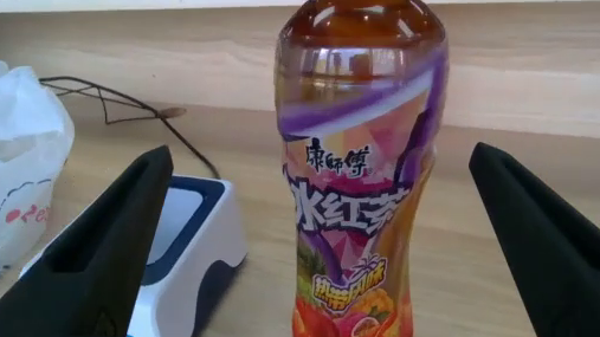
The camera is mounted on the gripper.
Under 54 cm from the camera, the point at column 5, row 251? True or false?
True.
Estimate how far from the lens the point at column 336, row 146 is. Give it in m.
0.121 m.
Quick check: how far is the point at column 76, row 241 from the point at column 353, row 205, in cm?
8.4 cm.
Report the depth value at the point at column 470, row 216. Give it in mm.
328 mm.
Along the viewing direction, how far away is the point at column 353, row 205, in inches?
5.3 in.
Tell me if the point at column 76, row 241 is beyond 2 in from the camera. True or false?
True.
